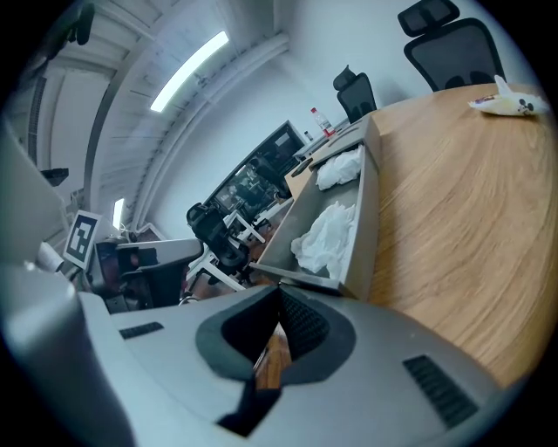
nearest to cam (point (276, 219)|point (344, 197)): Point (344, 197)
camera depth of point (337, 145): 0.22 m
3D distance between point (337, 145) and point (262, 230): 2.63 m
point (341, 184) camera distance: 0.23 m
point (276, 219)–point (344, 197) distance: 2.48 m
